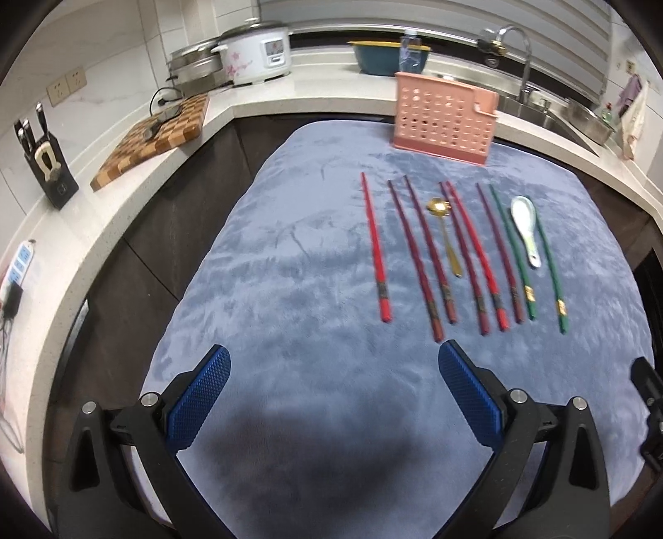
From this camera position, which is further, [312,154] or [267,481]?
[312,154]

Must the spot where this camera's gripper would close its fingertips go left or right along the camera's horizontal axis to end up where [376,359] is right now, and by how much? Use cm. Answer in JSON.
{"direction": "right", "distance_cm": 3.7}

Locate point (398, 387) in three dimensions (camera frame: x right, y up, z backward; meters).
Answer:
(0.054, -0.095, -0.186)

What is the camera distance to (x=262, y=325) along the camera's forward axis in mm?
226

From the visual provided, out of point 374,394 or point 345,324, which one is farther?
point 345,324

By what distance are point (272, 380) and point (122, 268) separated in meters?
0.360

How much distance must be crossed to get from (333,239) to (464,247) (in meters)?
0.154

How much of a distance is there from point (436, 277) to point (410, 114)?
309 millimetres

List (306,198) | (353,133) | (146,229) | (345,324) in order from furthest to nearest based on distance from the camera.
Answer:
(353,133)
(146,229)
(306,198)
(345,324)

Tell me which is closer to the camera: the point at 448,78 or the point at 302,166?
the point at 302,166

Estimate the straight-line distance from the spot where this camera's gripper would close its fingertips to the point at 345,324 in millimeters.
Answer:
94

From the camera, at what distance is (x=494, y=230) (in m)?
0.280

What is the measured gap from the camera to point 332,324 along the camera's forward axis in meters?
0.224

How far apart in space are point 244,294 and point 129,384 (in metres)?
0.377

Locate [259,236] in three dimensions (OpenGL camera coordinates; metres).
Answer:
(-0.089, 0.040, -0.301)

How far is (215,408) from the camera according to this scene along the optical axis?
18.2cm

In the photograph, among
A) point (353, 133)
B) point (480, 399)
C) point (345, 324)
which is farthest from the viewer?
point (353, 133)

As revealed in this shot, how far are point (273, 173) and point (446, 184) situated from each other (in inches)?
10.75

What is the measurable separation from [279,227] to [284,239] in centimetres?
2.3

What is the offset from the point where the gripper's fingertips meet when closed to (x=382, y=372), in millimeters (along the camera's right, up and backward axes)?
(41, -50, -64)

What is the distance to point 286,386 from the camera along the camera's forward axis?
0.631ft

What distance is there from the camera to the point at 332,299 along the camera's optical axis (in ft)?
0.784

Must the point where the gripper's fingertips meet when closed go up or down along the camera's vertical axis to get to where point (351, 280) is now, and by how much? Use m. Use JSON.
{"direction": "up", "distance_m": 0.023}

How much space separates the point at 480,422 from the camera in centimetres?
6.5

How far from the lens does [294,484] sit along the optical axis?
5.66 inches

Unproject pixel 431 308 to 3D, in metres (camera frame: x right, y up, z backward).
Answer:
(0.093, -0.036, -0.224)

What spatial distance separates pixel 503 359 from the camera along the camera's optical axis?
188 millimetres
